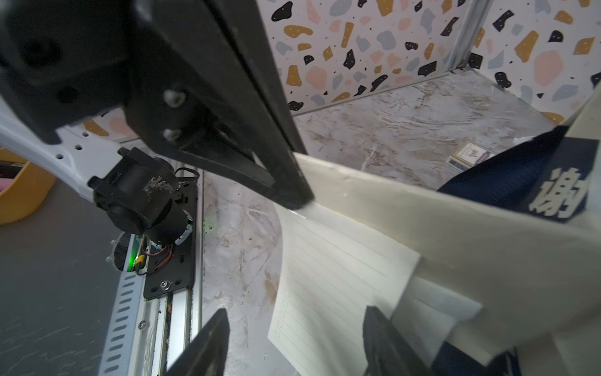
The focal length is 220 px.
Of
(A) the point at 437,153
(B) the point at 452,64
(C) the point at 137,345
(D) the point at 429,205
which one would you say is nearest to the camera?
(D) the point at 429,205

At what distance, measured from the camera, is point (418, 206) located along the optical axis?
7.7 cm

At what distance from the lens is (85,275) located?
352 mm

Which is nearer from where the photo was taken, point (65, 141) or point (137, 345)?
point (65, 141)

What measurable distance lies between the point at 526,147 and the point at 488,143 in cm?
28.1

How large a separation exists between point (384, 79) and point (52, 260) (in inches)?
32.41

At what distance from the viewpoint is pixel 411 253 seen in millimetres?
90

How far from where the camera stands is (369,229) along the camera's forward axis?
9.6cm

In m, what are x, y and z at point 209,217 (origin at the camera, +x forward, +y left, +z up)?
(0.400, 0.165, -0.049)

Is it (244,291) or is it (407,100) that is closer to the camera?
(244,291)

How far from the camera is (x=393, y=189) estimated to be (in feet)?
0.26

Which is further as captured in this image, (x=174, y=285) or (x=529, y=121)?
(x=529, y=121)

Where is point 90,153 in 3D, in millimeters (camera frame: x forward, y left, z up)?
(252, 240, 36)

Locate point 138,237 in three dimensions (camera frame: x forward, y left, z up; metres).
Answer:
(0.381, 0.280, -0.080)

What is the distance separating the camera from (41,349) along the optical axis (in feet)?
0.97

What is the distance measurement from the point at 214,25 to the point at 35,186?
627 mm

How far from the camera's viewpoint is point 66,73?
0.202 feet

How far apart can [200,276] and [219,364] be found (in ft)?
0.94

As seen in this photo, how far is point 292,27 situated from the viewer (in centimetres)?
50.4

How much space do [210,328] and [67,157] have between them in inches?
11.16

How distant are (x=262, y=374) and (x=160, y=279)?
0.20 metres

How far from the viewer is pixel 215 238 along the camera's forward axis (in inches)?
14.69

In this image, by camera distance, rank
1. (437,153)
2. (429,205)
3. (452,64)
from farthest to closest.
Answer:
(452,64)
(437,153)
(429,205)
